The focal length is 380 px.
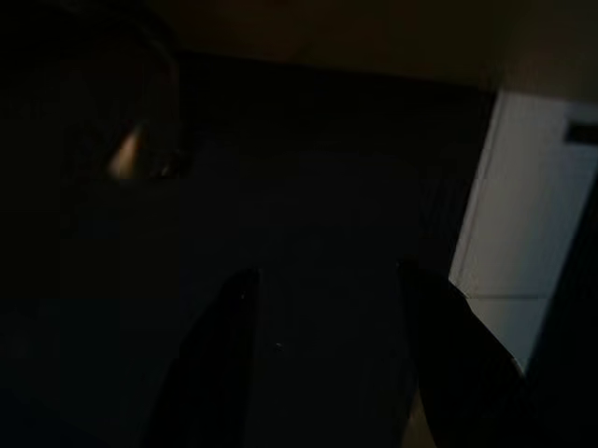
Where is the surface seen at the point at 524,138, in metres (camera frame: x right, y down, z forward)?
(0.425, -0.153, 0.722)

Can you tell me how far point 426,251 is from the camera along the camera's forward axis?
2.488ft

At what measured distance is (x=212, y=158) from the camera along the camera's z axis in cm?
60.7

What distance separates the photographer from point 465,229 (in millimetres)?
762

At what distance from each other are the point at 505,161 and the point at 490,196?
0.07 meters

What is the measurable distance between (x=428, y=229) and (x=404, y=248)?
0.199 feet

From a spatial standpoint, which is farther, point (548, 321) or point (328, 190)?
point (548, 321)

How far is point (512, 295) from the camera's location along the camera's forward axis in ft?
2.81

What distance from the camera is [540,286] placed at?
865mm

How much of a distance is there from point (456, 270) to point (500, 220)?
0.13 m

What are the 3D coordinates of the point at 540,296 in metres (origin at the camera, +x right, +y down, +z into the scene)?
(0.552, 0.180, 0.875)

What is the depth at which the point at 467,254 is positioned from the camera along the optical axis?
785mm

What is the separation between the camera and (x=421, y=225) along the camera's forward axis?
0.74 m

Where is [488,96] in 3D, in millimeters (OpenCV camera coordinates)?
(332, -218, 675)

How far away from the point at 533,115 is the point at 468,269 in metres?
0.32

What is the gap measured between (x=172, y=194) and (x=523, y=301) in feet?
2.62

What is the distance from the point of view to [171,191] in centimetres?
59.6

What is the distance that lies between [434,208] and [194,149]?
0.45m

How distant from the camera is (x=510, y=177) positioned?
74.4 cm
